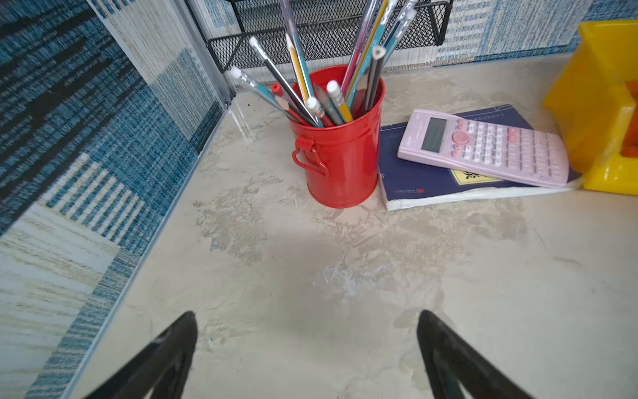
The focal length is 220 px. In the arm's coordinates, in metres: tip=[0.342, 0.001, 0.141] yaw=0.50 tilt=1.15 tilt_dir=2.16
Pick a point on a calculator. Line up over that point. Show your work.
Calculator: at (508, 153)
Where the gripper would land: (333, 352)
Gap right in the image ≈ 0.200 m
Gap up in the image ≈ 0.156 m
Image right, in the arm's axes = (cos(yaw), sin(yaw)) = (cos(0.50), sin(0.50)) = (0.878, 0.479)
Image up, in the arm's axes = (-sin(yaw), cos(yaw)) = (-0.479, 0.878)
Move = gap right * image right + gap up * image up = 0.200 * (0.878, 0.479) + 0.156 * (-0.479, 0.878) = (0.101, 0.233) m
Goal = tip + move = (0.342, 0.001) + (0.101, 0.233) = (0.443, 0.234) m
Distance to move = sqrt(0.101^2 + 0.233^2) = 0.254 m
Already lined up (within 0.02 m)? 0.254 >= 0.02, so no
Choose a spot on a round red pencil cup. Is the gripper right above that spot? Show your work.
Round red pencil cup: at (340, 150)
Where the gripper would land: (333, 352)
Gap right in the image ≈ 0.026 m
Gap up in the image ≈ 0.132 m
Image right, in the arm's axes = (cos(yaw), sin(yaw)) = (cos(0.50), sin(0.50)) = (0.878, 0.479)
Image up, in the arm's axes = (-sin(yaw), cos(yaw)) = (-0.479, 0.878)
Move = gap right * image right + gap up * image up = 0.026 * (0.878, 0.479) + 0.132 * (-0.479, 0.878) = (-0.040, 0.128) m
Goal = tip + move = (0.342, 0.001) + (-0.040, 0.128) = (0.302, 0.129) m
Distance to move = sqrt((-0.040)^2 + 0.128^2) = 0.134 m
Lined up (within 0.02 m)? 0.134 >= 0.02, so no
